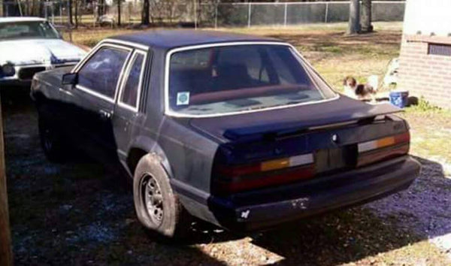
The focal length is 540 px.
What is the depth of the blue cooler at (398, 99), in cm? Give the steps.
Endpoints: (389, 98), (408, 98)
Real size ≈ 31.2 cm
Size in the image = 408 - 389 = 19 px
Depth = focal length * real size / size in the image = 540 * 31.2 / 19 = 886.7 cm
